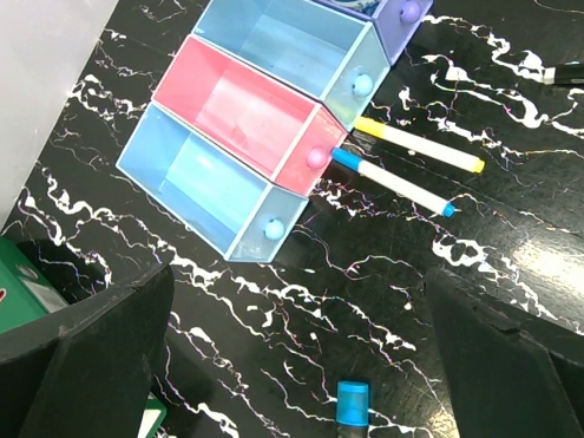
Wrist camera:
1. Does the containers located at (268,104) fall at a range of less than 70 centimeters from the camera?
Yes
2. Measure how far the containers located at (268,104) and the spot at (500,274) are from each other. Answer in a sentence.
The direct distance between the containers located at (268,104) and the spot at (500,274) works out to 27.5 centimeters.
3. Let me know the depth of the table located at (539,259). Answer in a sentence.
The distance between the lens and the table located at (539,259) is 35.7 centimeters.
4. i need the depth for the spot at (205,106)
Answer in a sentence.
Looking through the camera, the spot at (205,106) is about 50.7 centimeters away.
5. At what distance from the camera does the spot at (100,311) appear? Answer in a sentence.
From where the picture was taken, the spot at (100,311) is about 10.2 centimeters away.
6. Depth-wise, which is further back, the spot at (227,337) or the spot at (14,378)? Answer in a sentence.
Of the two, the spot at (227,337) and the spot at (14,378), the farther is the spot at (227,337).
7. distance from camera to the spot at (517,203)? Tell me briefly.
The spot at (517,203) is at a depth of 37.0 centimeters.
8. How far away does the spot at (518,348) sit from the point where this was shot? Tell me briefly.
The scene depth at the spot at (518,348) is 8.6 centimeters.
